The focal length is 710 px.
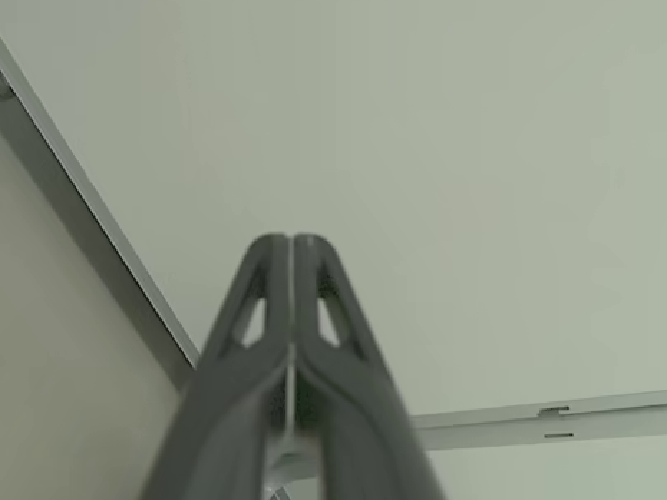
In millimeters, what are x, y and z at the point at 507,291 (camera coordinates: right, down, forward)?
(187, 43, 772)

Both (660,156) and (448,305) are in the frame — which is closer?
(660,156)

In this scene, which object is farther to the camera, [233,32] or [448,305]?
[448,305]

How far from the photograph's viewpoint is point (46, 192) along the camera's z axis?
2.520ft

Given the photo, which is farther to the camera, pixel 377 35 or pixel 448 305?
pixel 448 305

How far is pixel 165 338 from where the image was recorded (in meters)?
0.96

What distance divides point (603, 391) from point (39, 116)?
0.71 meters

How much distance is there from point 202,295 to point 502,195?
35.9cm

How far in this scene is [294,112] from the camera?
2.122ft

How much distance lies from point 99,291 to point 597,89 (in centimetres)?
58.8

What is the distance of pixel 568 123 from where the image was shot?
63.1cm

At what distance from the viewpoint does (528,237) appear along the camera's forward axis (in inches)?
28.42

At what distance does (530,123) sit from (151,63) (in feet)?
1.14

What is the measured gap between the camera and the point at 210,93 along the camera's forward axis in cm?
63.9

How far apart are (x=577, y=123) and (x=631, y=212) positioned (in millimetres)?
120

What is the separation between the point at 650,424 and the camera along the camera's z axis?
892 mm

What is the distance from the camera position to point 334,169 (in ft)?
2.25

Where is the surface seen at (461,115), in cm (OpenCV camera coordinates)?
(11.6, -12.3, 63.6)

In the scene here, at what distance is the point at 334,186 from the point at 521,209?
183 mm

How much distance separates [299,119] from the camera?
2.134ft

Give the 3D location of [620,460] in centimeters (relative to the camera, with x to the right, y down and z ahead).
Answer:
(37.0, 27.1, 94.1)
